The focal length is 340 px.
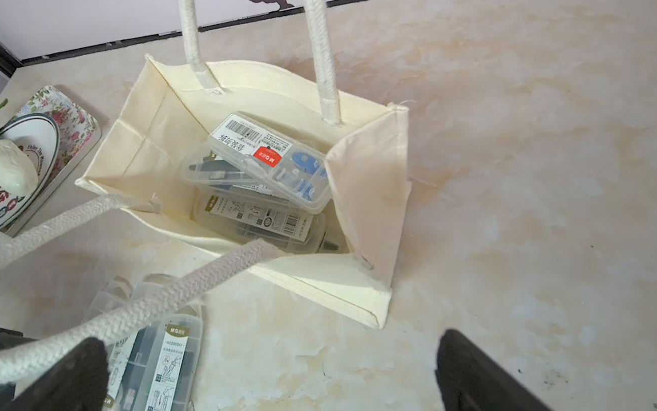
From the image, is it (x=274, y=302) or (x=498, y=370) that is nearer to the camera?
(x=498, y=370)

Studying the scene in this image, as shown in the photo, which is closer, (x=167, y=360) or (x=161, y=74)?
(x=161, y=74)

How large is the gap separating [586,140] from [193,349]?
0.388 meters

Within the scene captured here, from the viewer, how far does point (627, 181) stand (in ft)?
1.038

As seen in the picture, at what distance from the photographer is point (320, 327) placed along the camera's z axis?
309 mm

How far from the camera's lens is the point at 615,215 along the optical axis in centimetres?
30.8

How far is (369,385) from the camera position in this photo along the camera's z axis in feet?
0.944

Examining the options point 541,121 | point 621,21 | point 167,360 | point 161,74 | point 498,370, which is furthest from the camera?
point 621,21

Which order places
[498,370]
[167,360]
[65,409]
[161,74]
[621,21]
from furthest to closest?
[621,21]
[167,360]
[161,74]
[498,370]
[65,409]

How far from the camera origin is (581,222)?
0.310m

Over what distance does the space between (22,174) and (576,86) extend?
2.125ft

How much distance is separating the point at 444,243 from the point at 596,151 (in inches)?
5.85

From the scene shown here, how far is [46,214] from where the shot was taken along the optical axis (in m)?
0.413

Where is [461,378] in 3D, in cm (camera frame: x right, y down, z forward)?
(3.2, 4.0, 9.8)

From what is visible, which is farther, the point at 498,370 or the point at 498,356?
the point at 498,356

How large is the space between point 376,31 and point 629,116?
257 mm

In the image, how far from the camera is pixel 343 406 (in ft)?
0.935

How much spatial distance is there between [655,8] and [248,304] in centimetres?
48.1

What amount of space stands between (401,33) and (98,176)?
1.222ft

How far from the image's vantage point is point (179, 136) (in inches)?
12.00

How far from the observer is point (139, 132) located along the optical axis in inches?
10.42

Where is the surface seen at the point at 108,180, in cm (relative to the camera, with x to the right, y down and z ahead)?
(-17.9, -1.8, 24.9)

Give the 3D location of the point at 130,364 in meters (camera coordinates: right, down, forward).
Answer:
(-0.184, 0.136, 0.304)
